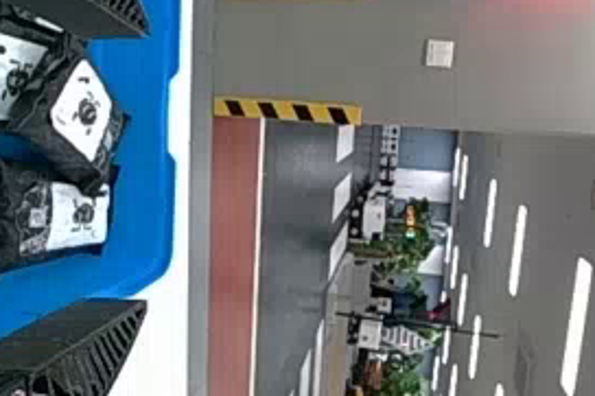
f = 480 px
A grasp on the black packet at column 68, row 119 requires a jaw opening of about 7.0 cm.
